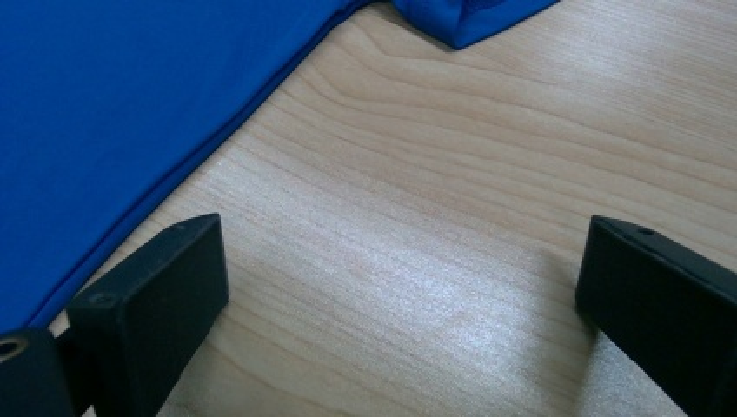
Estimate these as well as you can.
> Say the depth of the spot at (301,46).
The camera is 13.7 cm from the spot at (301,46).
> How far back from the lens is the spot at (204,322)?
7.6 cm from the camera.
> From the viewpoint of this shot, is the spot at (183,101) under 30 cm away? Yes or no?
Yes.
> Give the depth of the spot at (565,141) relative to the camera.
Somewhere near 12.1 cm.
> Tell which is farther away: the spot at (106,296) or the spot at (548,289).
The spot at (548,289), I'd say.
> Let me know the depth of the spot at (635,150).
Around 11.9 cm.
